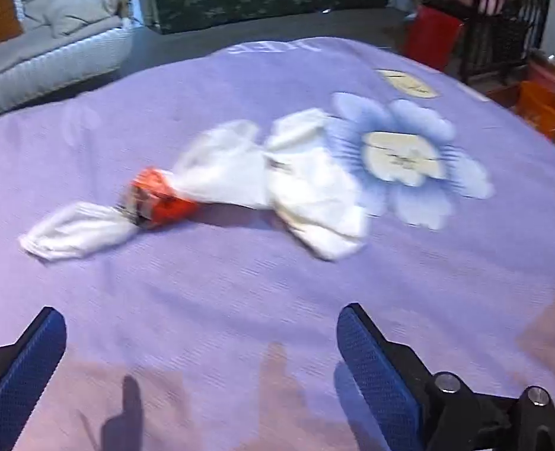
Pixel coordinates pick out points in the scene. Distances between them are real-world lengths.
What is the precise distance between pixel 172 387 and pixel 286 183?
0.423 ft

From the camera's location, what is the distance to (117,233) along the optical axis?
8.01 inches

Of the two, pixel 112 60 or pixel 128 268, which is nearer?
pixel 128 268

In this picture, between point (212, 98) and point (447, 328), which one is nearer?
point (447, 328)

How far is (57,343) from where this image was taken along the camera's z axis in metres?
0.094

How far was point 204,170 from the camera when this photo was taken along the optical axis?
0.683ft

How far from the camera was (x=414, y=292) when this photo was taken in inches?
7.75

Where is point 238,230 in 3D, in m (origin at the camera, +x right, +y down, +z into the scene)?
(-0.023, 0.003, 0.217)

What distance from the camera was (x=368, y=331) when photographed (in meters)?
0.100

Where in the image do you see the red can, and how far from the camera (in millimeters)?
(155, 198), 198 millimeters

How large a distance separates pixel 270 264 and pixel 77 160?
163 millimetres

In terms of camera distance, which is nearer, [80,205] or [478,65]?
[80,205]

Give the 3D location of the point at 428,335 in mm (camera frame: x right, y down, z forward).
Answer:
(83, 58, 178)

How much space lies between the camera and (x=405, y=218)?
0.234 metres

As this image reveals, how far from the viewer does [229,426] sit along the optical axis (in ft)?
0.468

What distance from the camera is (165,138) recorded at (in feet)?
0.837

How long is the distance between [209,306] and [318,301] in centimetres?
5.7

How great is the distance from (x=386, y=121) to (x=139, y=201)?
8.18 inches
